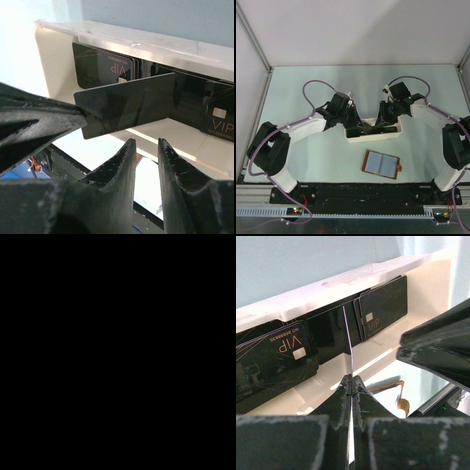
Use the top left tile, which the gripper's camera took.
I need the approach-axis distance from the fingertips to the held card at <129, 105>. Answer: Approximately 4.4 centimeters
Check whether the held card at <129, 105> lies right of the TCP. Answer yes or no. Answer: No
